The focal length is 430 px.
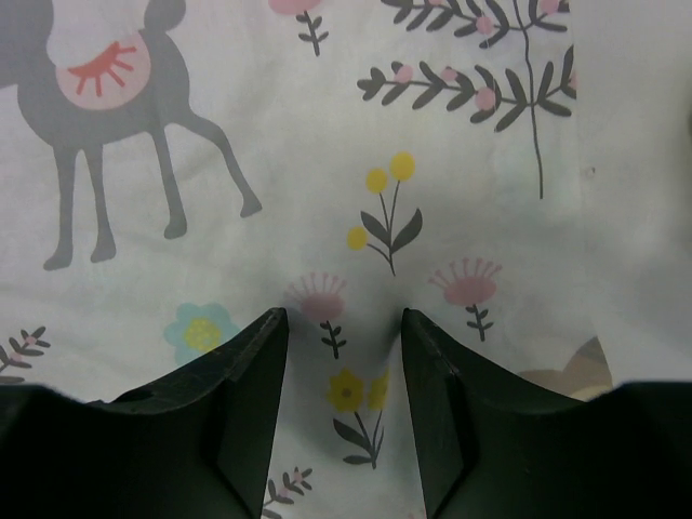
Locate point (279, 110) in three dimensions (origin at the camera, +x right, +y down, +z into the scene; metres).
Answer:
(-0.020, -0.047, 0.137)

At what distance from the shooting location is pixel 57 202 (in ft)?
0.476

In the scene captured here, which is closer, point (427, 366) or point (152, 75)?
point (427, 366)

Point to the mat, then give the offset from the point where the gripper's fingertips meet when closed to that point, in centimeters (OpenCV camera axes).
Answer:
(324, 130), offset (-0.6, -6.1, -1.4)

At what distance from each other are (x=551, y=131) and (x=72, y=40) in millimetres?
159

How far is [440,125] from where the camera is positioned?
13.5 centimetres

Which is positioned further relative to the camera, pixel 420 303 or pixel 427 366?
pixel 420 303

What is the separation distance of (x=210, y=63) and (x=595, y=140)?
0.128 metres

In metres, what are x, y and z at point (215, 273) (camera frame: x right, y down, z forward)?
(-0.043, 0.005, 0.143)

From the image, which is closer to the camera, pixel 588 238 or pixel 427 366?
pixel 427 366

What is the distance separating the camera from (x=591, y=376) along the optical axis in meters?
0.144

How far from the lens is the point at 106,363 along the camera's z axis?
0.489 feet

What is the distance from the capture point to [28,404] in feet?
0.115

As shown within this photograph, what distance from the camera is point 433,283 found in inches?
5.54

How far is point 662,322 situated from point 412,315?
0.089 m

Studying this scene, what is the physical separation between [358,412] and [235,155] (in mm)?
96

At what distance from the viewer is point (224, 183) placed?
0.140 m

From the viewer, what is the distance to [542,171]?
136mm
